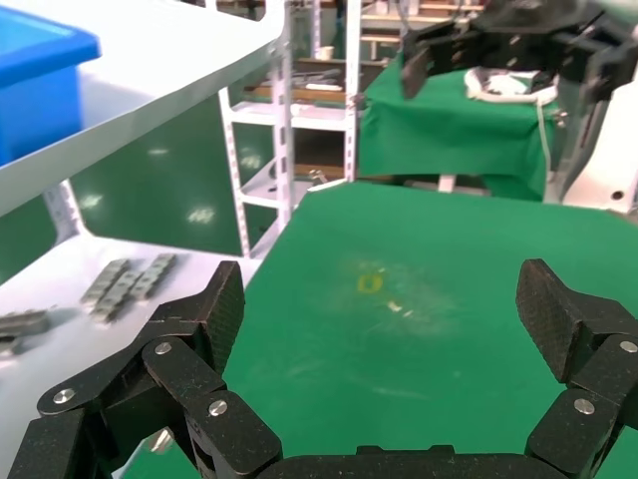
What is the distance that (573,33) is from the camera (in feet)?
0.975

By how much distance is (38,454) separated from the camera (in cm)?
8.0

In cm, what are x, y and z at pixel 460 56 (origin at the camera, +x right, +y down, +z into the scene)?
(10.6, -13.8, 32.0)

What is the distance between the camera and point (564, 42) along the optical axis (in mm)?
287

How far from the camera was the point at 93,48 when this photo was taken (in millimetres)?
290

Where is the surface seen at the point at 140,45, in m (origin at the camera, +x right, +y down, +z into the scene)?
(-0.214, -0.234, 0.538)

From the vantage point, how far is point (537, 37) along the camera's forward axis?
0.980 ft

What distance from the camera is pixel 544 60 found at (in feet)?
1.011

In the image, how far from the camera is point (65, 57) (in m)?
0.275

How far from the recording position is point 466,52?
31.9 centimetres

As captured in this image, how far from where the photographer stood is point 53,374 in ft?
2.064
